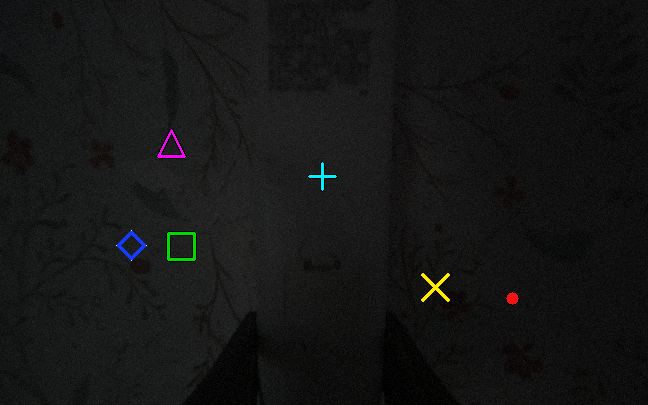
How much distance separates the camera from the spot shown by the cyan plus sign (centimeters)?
7.3 centimetres

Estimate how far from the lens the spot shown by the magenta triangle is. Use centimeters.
10.7 centimetres

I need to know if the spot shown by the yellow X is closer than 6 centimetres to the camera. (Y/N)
N

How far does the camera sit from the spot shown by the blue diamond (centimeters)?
11.1 centimetres

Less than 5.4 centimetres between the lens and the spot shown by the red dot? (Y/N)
N

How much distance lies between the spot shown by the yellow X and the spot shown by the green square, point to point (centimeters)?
11.9 centimetres

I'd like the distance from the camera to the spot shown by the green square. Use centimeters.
10.9 centimetres

